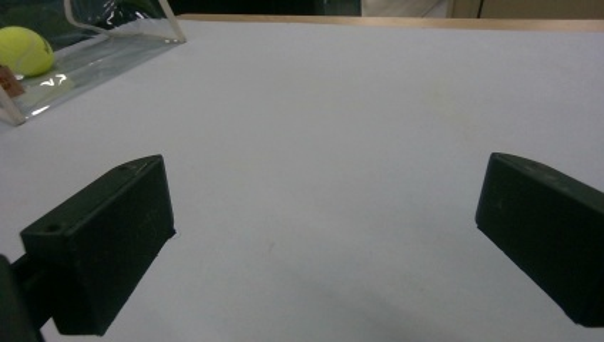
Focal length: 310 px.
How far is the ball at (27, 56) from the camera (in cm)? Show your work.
Real span ≈ 6.9 cm
Edges: (27, 29), (27, 74)
Span in pixels = 74 - 29 = 45 px
Depth = focal length × real span / span in pixels = 310 × 6.9 / 45 = 47.5 cm
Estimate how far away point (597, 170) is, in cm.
17.5
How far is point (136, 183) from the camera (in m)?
0.072
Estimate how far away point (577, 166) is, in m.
0.179
